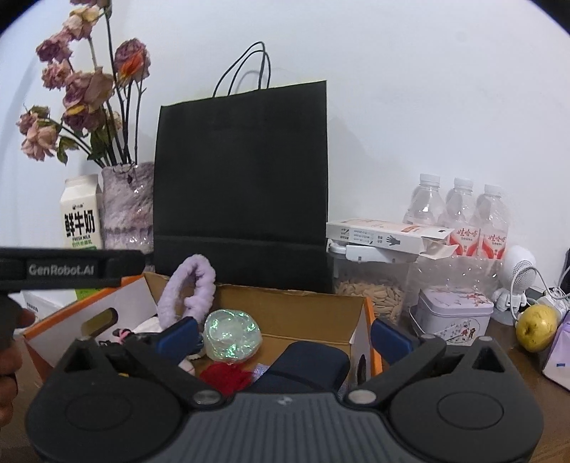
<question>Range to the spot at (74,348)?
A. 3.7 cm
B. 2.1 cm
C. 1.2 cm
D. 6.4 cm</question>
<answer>D.</answer>
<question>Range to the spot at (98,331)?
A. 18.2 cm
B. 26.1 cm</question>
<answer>B.</answer>
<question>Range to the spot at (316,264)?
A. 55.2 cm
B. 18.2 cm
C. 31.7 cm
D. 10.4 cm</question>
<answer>C.</answer>
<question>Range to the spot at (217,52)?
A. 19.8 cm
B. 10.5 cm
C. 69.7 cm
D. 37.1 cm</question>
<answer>D.</answer>
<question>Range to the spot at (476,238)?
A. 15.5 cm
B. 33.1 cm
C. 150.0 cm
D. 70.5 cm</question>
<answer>B.</answer>
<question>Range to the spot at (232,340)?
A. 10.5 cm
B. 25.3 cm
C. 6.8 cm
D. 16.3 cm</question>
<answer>B.</answer>
